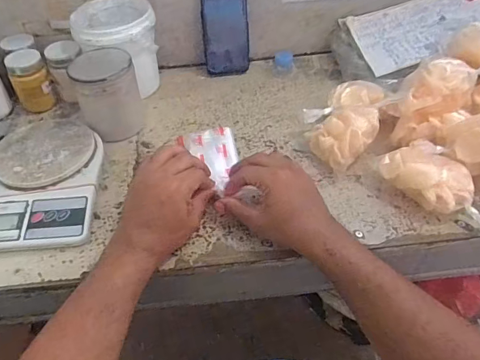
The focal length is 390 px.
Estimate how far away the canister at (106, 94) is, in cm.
56.0
